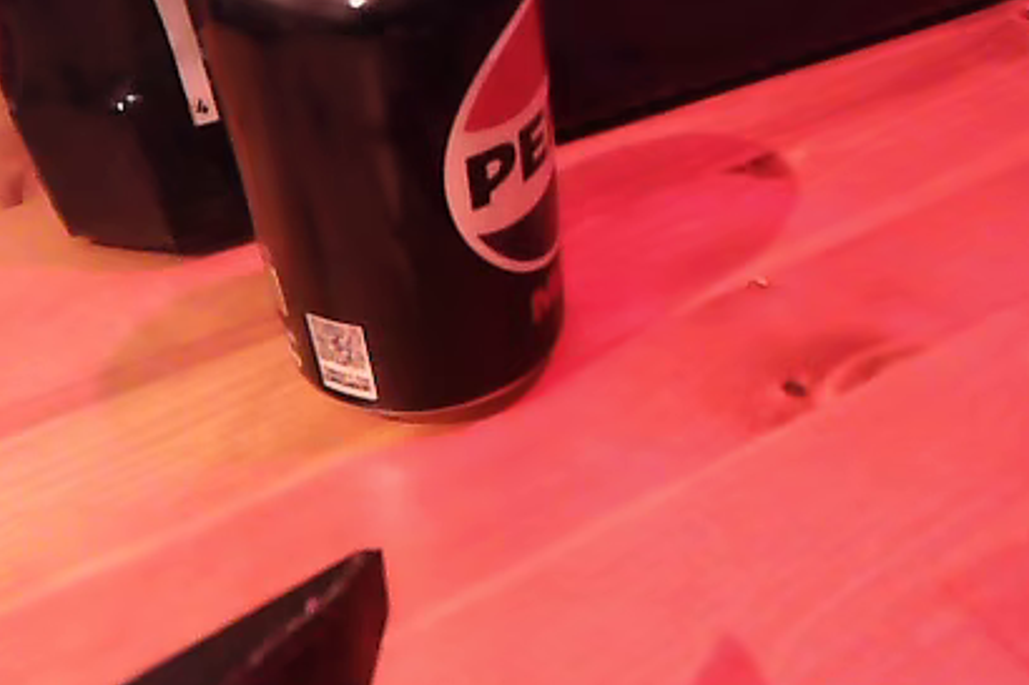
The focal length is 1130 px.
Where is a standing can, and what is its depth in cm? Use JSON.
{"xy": [375, 129], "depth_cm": 20.3}
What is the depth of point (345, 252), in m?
0.22
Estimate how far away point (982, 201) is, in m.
0.33
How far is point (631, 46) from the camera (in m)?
0.34
